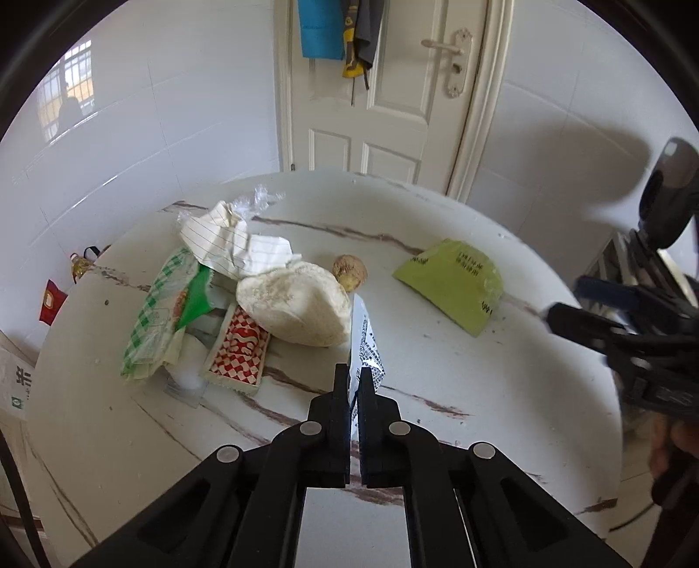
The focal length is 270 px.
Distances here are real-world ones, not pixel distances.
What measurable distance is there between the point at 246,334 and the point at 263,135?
1369 mm

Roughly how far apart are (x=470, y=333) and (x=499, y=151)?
2.285ft

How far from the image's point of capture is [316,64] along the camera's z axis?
0.835m

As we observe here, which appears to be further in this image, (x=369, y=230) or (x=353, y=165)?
(x=353, y=165)

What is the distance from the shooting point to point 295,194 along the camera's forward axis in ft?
1.215

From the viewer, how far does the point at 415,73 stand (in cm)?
64.1

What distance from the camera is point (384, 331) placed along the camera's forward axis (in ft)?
0.791

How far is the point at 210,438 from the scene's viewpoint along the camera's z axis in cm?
17.6

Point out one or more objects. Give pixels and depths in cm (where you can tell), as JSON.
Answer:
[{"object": "green checked bag", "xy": [160, 314]}, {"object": "white printed wrapper", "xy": [365, 345]}, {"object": "red checked box", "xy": [237, 350], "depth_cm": 21.0}, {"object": "pale flatbread", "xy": [297, 306]}, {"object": "white door", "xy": [392, 109], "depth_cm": 79.7}, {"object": "green packet", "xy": [454, 284]}]

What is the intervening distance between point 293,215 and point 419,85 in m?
0.729

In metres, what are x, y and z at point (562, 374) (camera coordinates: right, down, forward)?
(0.215, 0.077, 0.208)

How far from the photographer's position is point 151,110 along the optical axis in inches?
27.03

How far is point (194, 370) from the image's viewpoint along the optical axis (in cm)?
20.1

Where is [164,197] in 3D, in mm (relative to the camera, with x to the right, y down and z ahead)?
(-867, -471, 1001)

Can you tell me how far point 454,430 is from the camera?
186 millimetres

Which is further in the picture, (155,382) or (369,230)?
(369,230)

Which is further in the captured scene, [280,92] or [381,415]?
[280,92]

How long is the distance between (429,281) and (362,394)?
19.1 cm
